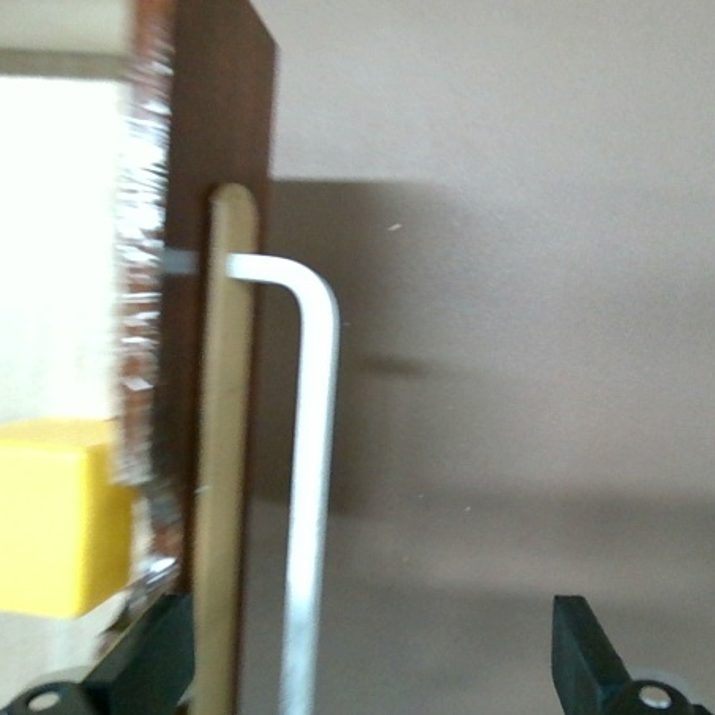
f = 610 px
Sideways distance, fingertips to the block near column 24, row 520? left 3.9 in
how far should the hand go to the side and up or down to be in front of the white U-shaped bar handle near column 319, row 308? left 0.7 in; up 3.3 in
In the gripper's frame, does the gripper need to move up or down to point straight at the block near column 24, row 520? up
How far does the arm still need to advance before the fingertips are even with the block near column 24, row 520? ~0.4 in
